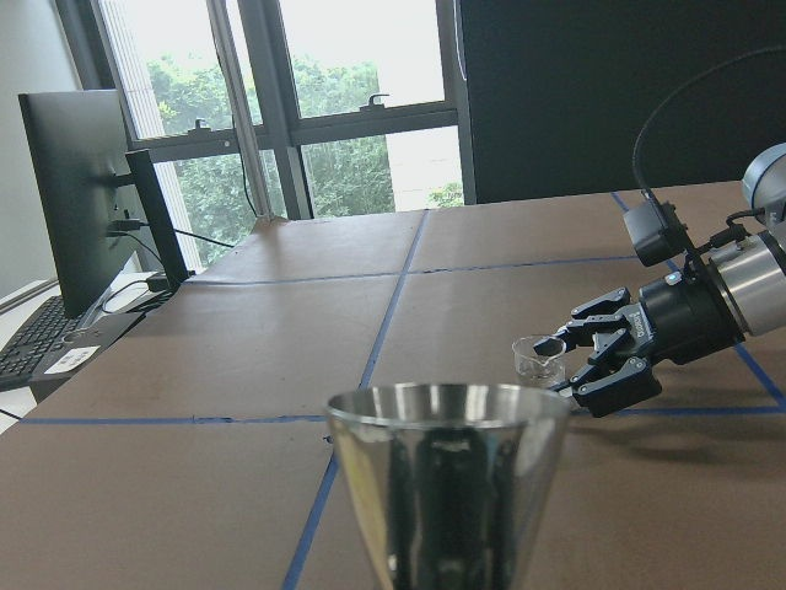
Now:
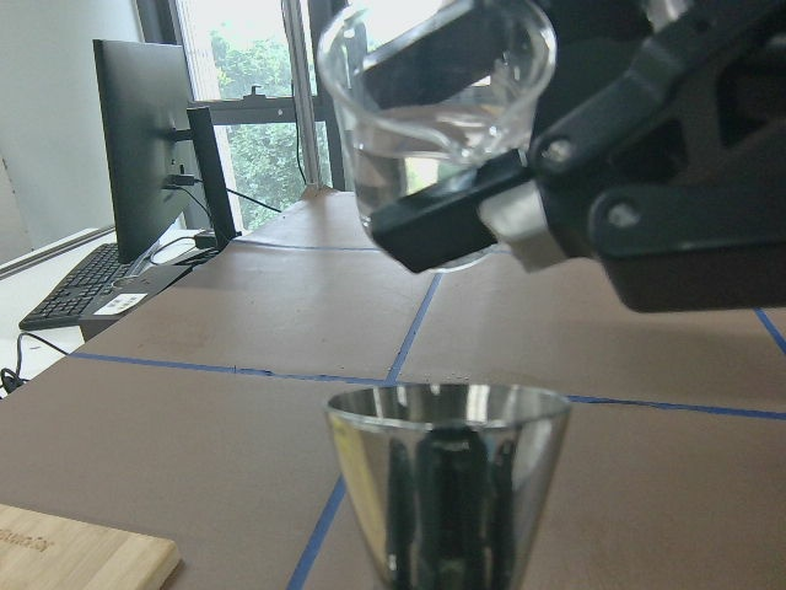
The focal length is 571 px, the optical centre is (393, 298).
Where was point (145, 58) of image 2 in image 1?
[77, 106]
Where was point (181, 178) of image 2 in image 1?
[126, 224]
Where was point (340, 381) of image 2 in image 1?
[302, 420]
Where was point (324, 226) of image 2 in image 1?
[278, 258]
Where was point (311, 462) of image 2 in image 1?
[276, 511]
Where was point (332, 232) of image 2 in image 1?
[286, 264]
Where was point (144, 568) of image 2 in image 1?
out of view
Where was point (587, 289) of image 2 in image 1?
[541, 299]
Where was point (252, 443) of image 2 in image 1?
[215, 497]
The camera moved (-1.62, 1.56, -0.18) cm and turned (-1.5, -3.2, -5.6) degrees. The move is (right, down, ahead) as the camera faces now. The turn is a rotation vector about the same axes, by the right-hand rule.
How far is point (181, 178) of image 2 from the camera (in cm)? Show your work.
In image 1: (126, 224)
Lens distortion: small
Corrected for the turn = (126, 224) rotated by (1.5, 3.2, 5.6) degrees = (172, 187)
Disparity in x = 172 − 181 = -9 px, too small to triangulate
Estimated depth ≈ 110.0 cm
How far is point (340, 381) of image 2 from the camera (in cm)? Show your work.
In image 1: (302, 420)
Lens distortion: small
Corrected for the turn = (302, 420) rotated by (1.5, 3.2, 5.6) degrees = (324, 396)
Disparity in x = 324 − 340 = -16 px
Pixels from centre = 324 − 393 = -69 px
Depth = (focal length × move right − pixels from centre × move ahead) ÷ disparity = (571 × (-1.62) − (-69) × (-0.18)) ÷ (-16) = (-925.02 − 12.42) ÷ (-16) = -937.44 ÷ (-16) = 58.6 cm
